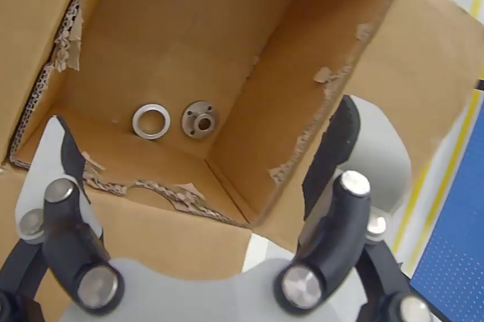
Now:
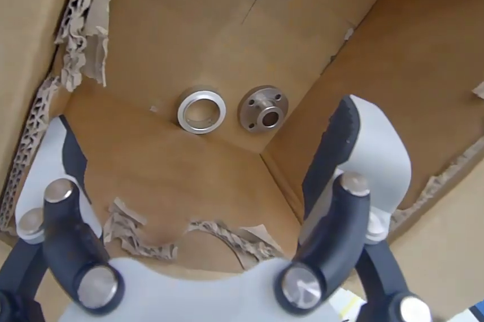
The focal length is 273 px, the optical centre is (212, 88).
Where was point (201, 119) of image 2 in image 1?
[152, 128]
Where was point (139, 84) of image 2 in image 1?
[101, 102]
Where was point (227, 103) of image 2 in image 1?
[171, 113]
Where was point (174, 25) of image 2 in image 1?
[127, 57]
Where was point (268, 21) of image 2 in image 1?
[195, 52]
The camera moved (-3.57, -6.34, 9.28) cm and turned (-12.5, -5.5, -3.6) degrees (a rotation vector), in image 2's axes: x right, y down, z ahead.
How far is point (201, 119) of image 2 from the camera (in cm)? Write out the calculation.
Same point in image 1: (152, 128)
Lens distortion: small
Corrected for the turn = (152, 128) rotated by (12.5, 5.5, 3.6) degrees = (179, 65)
Shift in y = 65 - 119 = -54 px
Pixels from centre = 65 - 88 = -23 px
Depth = (focal length * move down - pixels from centre * move ahead) / shift = (273 * (-6.34) - (-23) * 9.28) / (-54) = (-1730.82 - (-213.44)) / (-54) = -1517.38 / (-54) = 28.1 cm
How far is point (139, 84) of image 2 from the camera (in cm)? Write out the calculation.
Same point in image 1: (101, 102)
Lens distortion: small
Corrected for the turn = (101, 102) rotated by (12.5, 5.5, 3.6) degrees = (130, 36)
Shift in y = 36 - 84 = -48 px
Pixels from centre = 36 - 88 = -52 px
Depth = (focal length * move down - pixels from centre * move ahead) / shift = (273 * (-6.34) - (-52) * 9.28) / (-48) = (-1730.82 - (-482.56)) / (-48) = -1248.26 / (-48) = 26.0 cm
